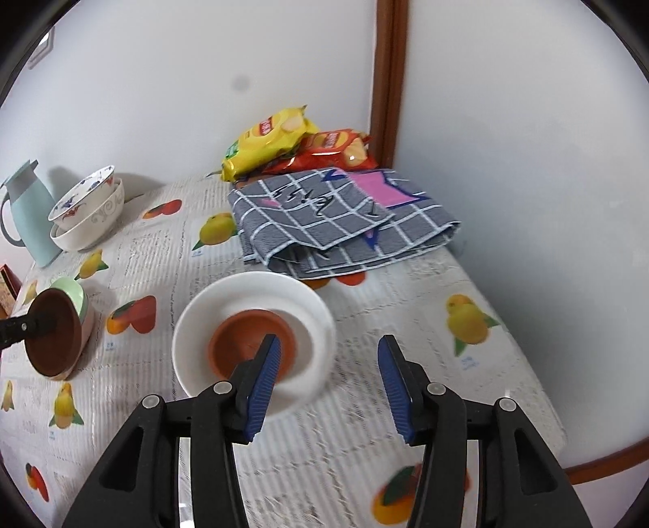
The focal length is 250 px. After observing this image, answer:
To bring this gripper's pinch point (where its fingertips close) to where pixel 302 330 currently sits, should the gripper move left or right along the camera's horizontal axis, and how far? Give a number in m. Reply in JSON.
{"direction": "left", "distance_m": 0.022}

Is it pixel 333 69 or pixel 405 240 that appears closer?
pixel 405 240

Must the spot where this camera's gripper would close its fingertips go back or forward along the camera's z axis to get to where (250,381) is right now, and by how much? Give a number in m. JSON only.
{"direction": "back", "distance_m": 0.050}

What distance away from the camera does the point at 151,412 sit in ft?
0.184

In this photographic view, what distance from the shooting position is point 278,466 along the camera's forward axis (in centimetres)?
15.0

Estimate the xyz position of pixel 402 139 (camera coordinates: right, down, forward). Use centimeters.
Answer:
(17.1, -32.5, 51.0)

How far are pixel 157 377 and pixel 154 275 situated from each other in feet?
0.470

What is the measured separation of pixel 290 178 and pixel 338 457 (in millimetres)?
335

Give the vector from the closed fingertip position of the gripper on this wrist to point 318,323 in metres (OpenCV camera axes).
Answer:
(-0.010, -0.002, 0.055)

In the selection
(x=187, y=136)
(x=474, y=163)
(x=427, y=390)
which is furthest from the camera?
(x=187, y=136)

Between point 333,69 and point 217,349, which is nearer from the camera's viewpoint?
point 217,349

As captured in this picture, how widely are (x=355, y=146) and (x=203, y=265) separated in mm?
300

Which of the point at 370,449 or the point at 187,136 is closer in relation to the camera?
the point at 370,449

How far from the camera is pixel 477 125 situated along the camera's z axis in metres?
0.302

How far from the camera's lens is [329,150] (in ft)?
1.261

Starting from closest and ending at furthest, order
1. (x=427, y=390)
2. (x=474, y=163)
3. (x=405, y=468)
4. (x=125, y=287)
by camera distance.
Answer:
1. (x=427, y=390)
2. (x=405, y=468)
3. (x=125, y=287)
4. (x=474, y=163)

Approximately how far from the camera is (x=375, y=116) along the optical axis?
50.8 cm

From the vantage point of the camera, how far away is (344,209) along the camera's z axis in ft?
1.038

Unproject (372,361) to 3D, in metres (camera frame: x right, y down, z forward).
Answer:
(0.038, 0.075, 0.211)

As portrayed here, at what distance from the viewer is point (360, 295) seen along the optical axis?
0.261 meters

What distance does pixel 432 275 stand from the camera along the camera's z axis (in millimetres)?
279

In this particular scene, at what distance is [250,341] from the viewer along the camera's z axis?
0.193 meters

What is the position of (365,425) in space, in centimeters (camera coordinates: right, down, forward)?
(2.9, 11.9, 17.5)

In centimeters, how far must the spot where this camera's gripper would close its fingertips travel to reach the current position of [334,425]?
9.4

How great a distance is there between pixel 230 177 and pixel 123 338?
31.3 cm

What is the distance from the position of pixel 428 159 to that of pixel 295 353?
0.466 meters

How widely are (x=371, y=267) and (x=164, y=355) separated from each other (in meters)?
0.244
